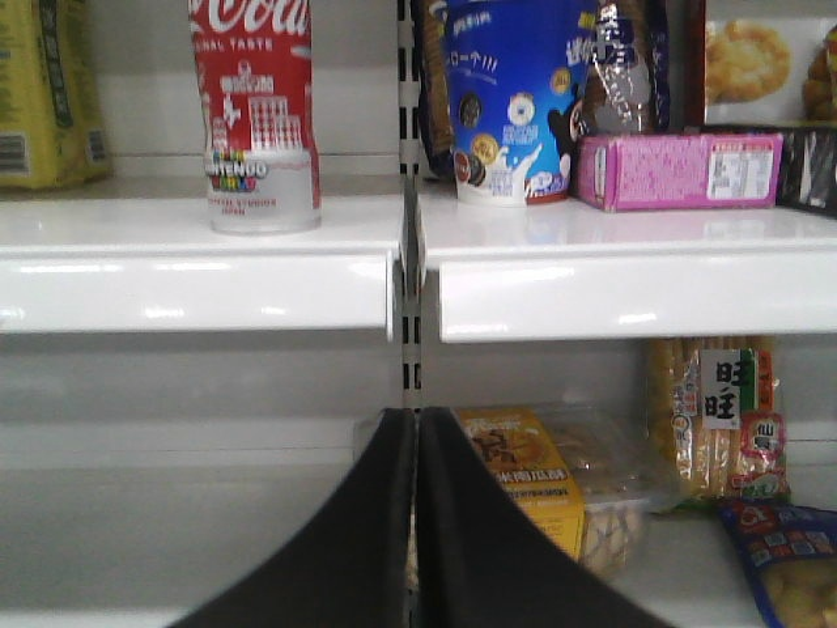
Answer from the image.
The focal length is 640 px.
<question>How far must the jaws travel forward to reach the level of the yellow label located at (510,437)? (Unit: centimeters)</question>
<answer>34.7 cm</answer>
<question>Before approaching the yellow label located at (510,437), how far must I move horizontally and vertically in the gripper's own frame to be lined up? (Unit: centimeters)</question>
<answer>right: 8.1 cm, down: 23.1 cm</answer>
